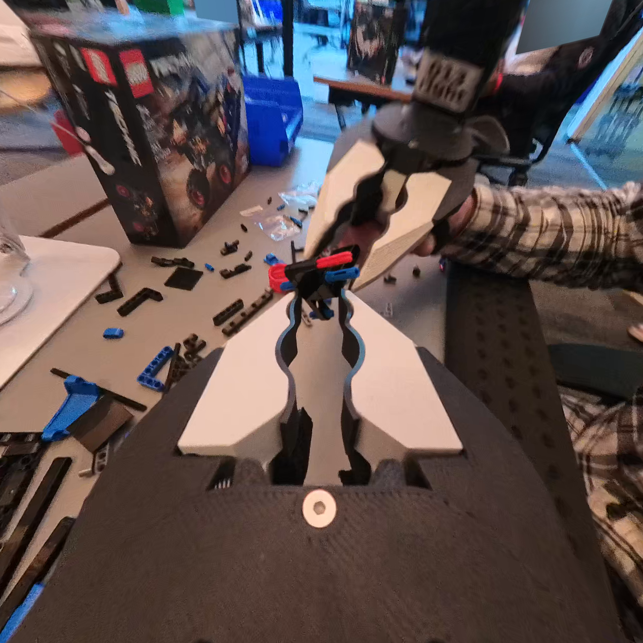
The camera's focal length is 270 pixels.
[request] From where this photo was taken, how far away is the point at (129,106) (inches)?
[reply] approx. 9 in
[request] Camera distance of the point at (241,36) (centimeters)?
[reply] approx. 228 cm
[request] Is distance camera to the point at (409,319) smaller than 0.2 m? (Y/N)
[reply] N
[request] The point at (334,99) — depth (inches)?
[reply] approx. 59 in
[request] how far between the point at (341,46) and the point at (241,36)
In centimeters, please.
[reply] approx. 286 cm
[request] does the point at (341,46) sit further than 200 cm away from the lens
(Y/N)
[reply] Y
